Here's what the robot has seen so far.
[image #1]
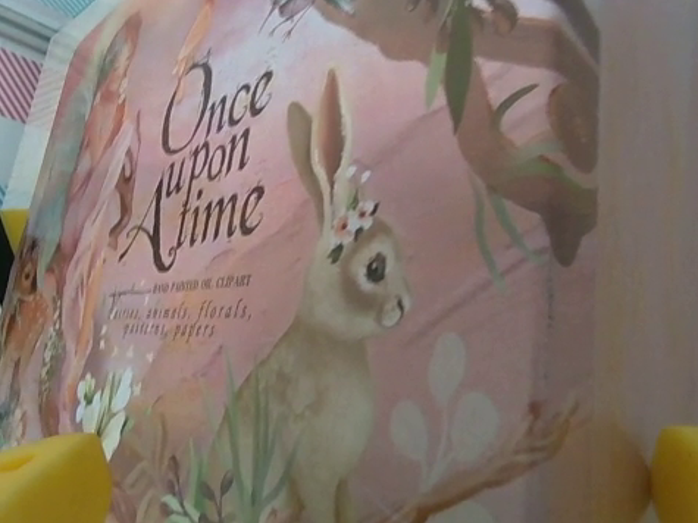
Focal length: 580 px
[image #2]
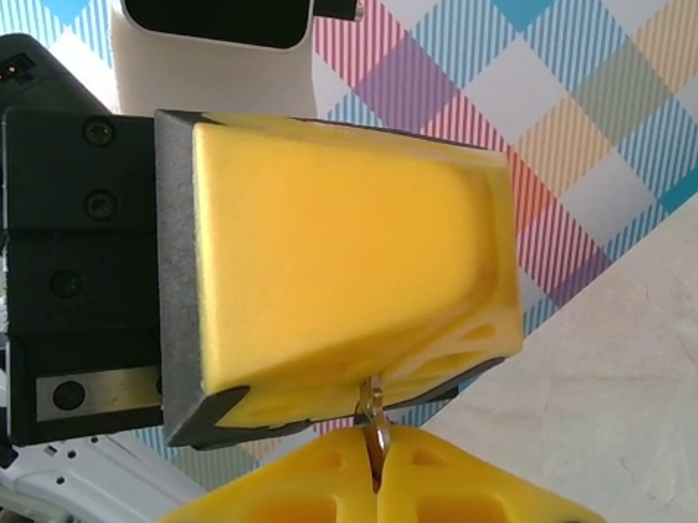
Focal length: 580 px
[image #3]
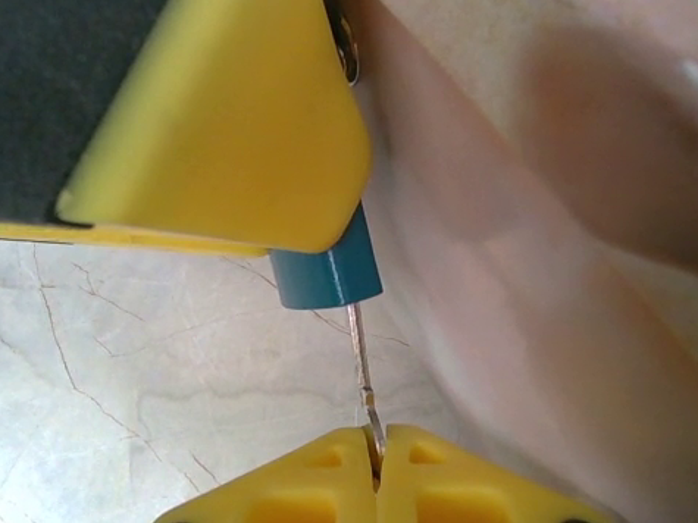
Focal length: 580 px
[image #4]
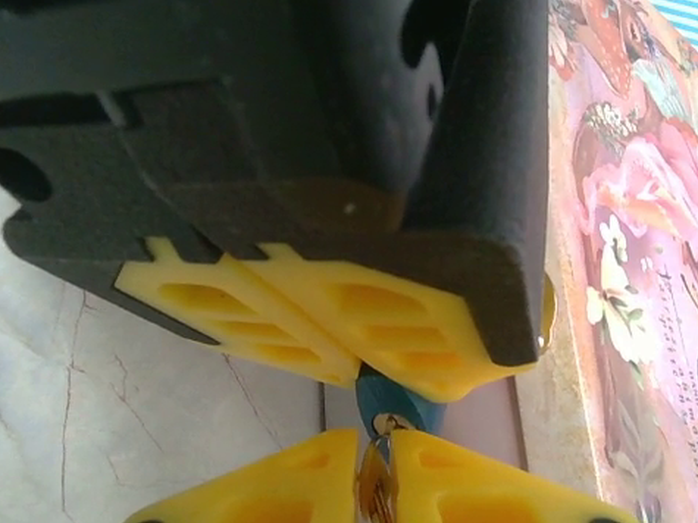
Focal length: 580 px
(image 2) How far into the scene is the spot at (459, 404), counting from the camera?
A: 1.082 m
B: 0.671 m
B

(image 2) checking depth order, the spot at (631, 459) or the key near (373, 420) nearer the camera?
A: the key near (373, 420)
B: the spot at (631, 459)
A

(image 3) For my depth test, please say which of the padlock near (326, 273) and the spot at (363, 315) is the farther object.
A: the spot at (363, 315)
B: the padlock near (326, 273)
A

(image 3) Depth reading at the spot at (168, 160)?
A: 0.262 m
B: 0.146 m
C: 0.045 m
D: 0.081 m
C

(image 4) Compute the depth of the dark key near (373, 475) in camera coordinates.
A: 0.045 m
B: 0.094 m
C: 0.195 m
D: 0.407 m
B

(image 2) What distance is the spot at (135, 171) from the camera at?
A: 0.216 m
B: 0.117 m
B

